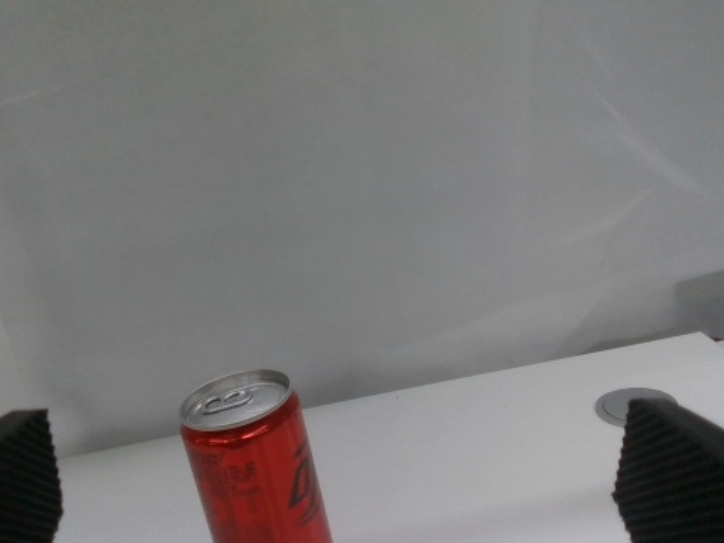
How much extra depth does point [510, 264] have over point [94, 44] (cm)?
Answer: 10.5 cm, approximately.
Who's farther from the camera here, point [116, 500] or point [223, 406]?
Answer: Point [116, 500] is further.
What's the spatial distance between point [691, 112] and point [223, 406] (cm)?
Answer: The distance is about 50.2 cm.
I need to know which of point [61, 33] and point [691, 112] is farther from the camera.
Answer: Point [691, 112] is farther.
